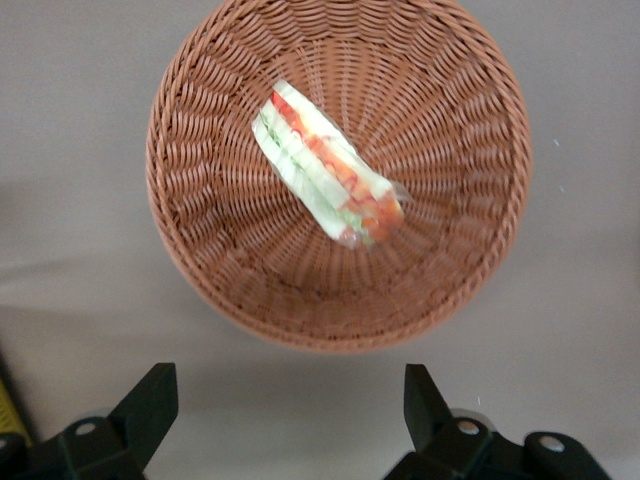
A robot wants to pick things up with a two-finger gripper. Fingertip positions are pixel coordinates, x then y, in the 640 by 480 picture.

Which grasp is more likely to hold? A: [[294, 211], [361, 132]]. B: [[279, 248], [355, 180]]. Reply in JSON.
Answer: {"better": "A", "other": "finger_hits_object"}

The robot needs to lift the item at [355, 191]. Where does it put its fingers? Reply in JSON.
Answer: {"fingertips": [[284, 204], [359, 126]]}

